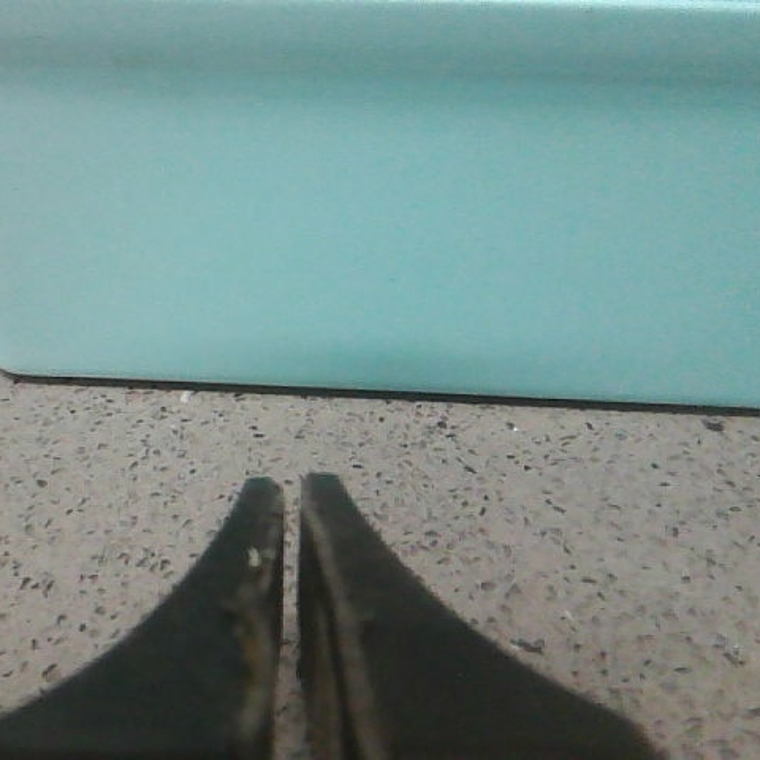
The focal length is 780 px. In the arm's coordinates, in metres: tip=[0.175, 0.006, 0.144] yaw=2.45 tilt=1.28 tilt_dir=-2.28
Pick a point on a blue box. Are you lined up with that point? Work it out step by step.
Blue box: pixel (366, 198)
Spot straight below the gripper: (268, 713)
Error right in the picture ≈ 0.016 m
Error up in the picture ≈ 0.083 m
Picture right, in the arm's axes = (cos(yaw), sin(yaw)) = (cos(2.45), sin(2.45)) = (-0.770, 0.638)
Picture up, in the arm's axes = (-sin(yaw), cos(yaw)) = (-0.638, -0.770)
Move = error right * picture right + error up * picture up = 0.016 * (-0.770, 0.638) + 0.083 * (-0.638, -0.770) = (-0.065, -0.054) m
New position = tip + move = (0.175, 0.006) + (-0.065, -0.054) = (0.110, -0.048) m
Distance to move = sqrt((-0.065)^2 + (-0.054)^2) = 0.085 m
Lined up (within 0.02 m)? 0.085 >= 0.02, so no
